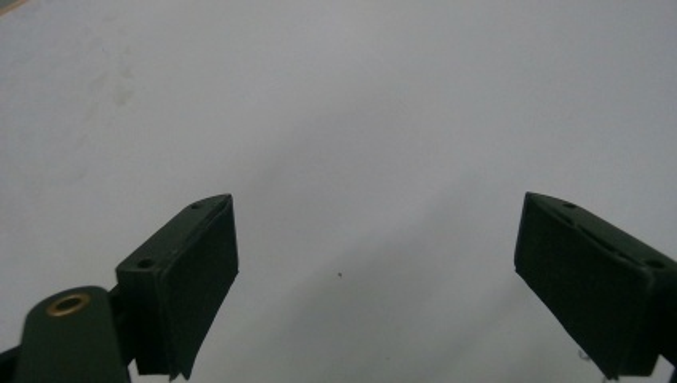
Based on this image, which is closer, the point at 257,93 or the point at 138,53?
the point at 257,93

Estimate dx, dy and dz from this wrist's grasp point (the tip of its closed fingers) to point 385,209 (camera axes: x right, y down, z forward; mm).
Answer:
(11, 0, 37)

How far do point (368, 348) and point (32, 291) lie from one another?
0.162 meters

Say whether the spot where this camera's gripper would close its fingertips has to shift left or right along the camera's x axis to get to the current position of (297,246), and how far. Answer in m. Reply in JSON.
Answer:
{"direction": "left", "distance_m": 0.027}

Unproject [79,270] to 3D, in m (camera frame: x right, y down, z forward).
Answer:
(-0.125, 0.038, 0.165)

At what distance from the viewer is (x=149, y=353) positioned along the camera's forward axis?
2.61 inches

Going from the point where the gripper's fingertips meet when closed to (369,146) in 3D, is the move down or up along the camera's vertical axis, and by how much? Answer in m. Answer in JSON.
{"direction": "up", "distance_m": 0.029}

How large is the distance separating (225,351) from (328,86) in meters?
0.137

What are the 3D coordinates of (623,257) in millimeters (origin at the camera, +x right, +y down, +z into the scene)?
(55, 13, 66)

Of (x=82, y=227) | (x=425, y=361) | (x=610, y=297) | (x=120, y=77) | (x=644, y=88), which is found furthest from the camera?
(x=120, y=77)

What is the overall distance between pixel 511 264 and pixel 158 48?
0.247m

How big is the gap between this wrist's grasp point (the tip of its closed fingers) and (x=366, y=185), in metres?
0.045

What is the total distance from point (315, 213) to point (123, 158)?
0.392ft

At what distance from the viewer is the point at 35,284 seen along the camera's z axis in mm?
166

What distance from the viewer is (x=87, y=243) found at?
17.2cm

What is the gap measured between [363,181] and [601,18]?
0.149 meters

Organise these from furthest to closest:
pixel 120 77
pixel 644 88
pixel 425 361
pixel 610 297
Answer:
pixel 120 77 > pixel 644 88 > pixel 425 361 > pixel 610 297

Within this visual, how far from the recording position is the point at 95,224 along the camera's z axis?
6.95 inches

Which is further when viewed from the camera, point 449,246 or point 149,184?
point 149,184

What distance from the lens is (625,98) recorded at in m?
0.153

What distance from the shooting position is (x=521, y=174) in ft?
0.481

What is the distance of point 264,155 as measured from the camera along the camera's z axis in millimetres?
176

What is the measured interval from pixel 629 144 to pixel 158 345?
0.181 meters

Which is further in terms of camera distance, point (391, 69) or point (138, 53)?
point (138, 53)

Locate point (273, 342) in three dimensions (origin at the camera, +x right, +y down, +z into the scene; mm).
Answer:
(-25, 59, 134)

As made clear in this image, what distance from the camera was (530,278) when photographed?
0.301ft

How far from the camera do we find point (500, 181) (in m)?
0.147
